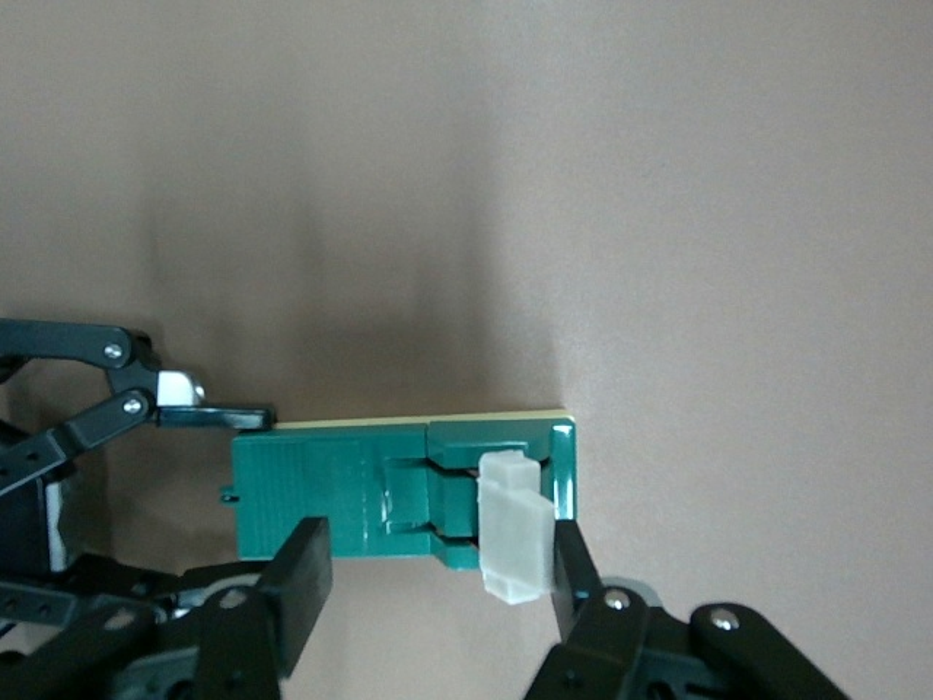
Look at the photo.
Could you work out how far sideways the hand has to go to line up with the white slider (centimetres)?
Right: 2.3 cm
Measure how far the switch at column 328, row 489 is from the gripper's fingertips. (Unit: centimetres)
4.8 cm
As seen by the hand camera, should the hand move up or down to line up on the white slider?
Up
